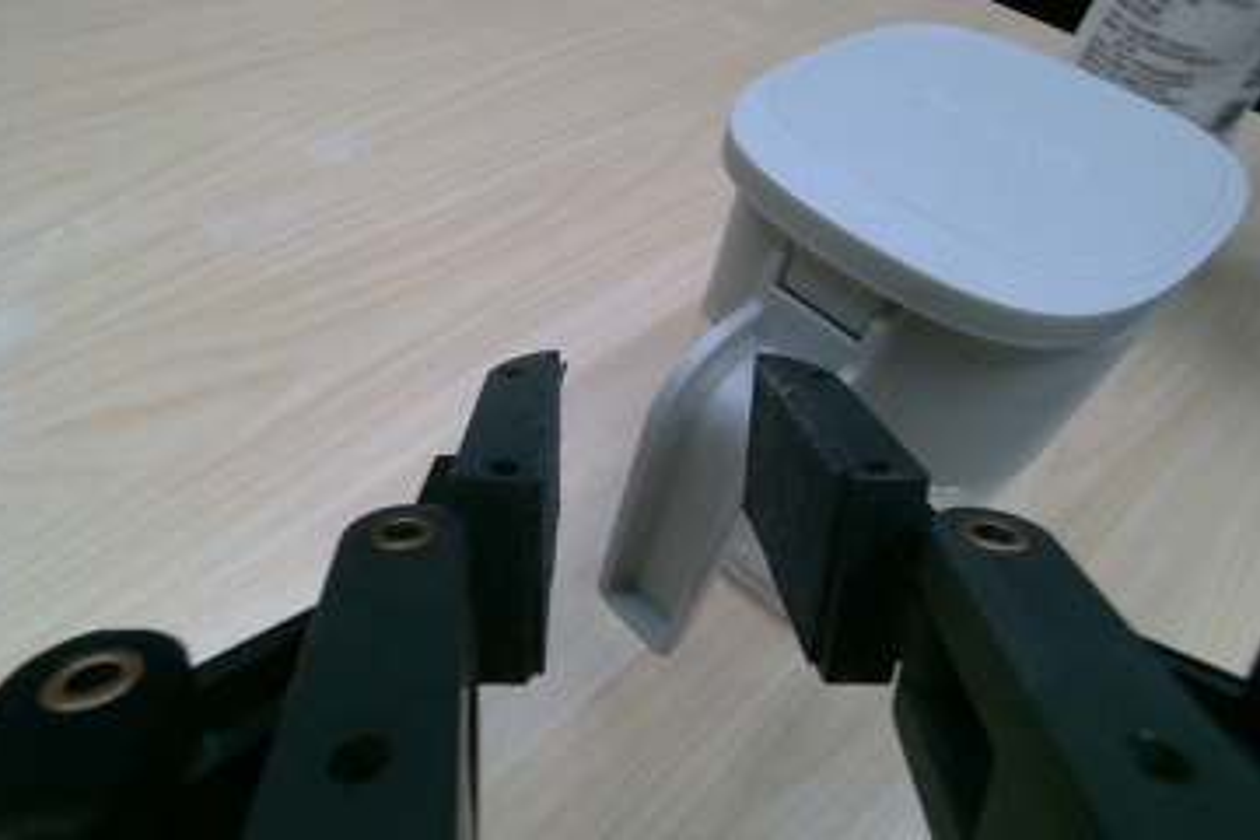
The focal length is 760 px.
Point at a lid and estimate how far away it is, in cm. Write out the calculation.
Position in the image: (992, 183)
Opposite edges: (759, 78), (1181, 275)
Size in the image = sqrt((1181 - 759)**2 + (275 - 78)**2) = 466 px
Actual size ~ 7.1 cm
Distance from the camera = focal length * actual size / size in the image = 760 * 7.1 / 466 = 11.6 cm
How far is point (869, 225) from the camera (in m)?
0.107
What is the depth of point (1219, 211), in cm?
11.9
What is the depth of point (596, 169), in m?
0.316
